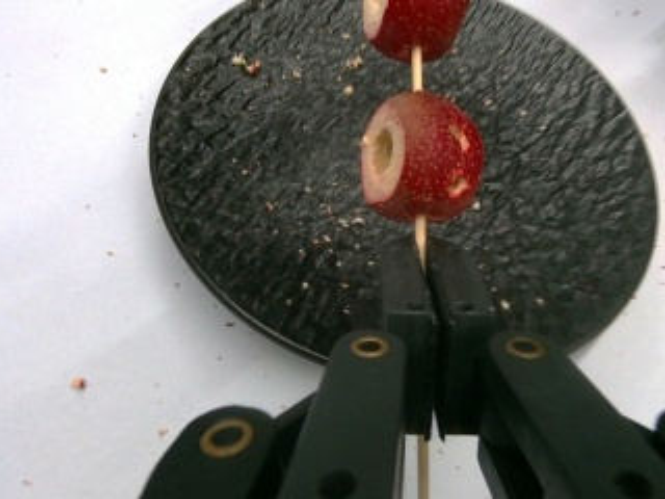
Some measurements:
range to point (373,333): 8 centimeters
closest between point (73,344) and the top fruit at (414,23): the top fruit at (414,23)
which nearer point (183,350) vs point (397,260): point (397,260)
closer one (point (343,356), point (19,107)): point (343,356)
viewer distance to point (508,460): 7 centimeters
